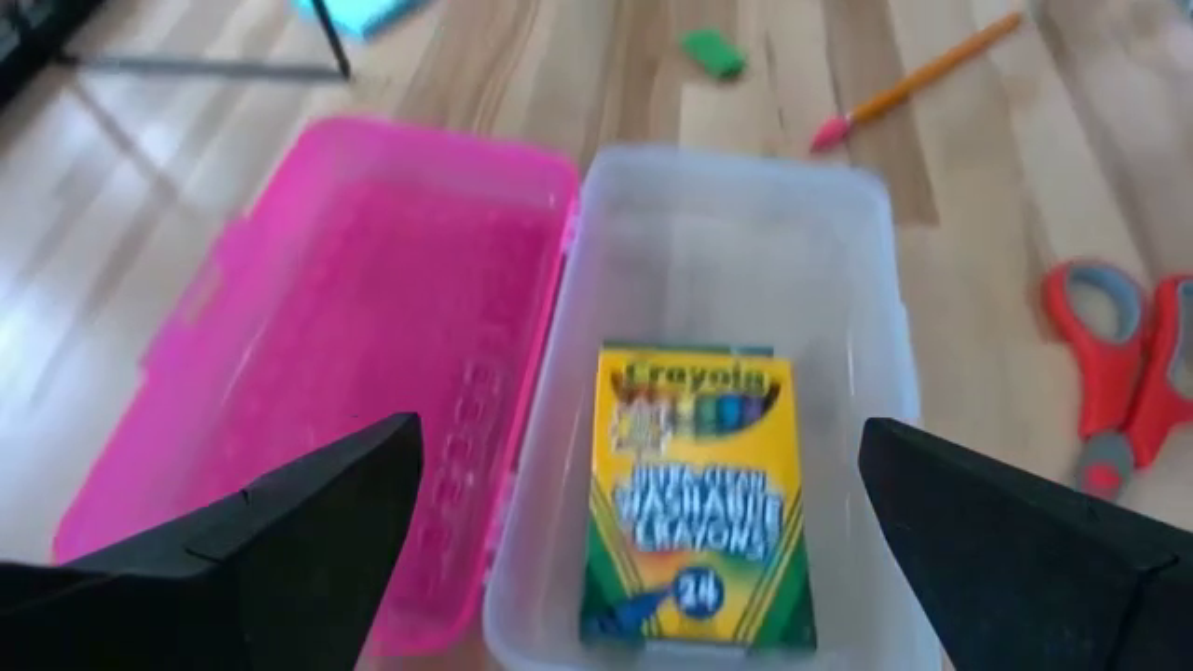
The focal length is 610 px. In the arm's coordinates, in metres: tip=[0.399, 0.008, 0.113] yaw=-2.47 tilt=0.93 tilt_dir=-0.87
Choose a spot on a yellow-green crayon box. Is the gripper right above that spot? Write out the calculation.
Yellow-green crayon box: at (694, 500)
Going straight down, the gripper lands at: (646, 564)
Gap right in the image ≈ 0.016 m
Gap up in the image ≈ 0.019 m
Image right, in the arm's axes = (cos(yaw), sin(yaw)) = (cos(-2.47), sin(-2.47)) = (-0.783, -0.622)
Image up, in the arm's axes = (-sin(yaw), cos(yaw)) = (0.622, -0.783)
Move = gap right · image right + gap up · image up = 0.016 · (-0.783, -0.622) + 0.019 · (0.622, -0.783) = (-0.001, -0.025) m
Goal = tip + move = (0.399, 0.008) + (-0.001, -0.025) = (0.398, -0.017) m
Distance to move = √((-0.001)² + (-0.025)²) = 0.025 m
Lined up (within 0.02 m)? 0.025 ≥ 0.02, so no
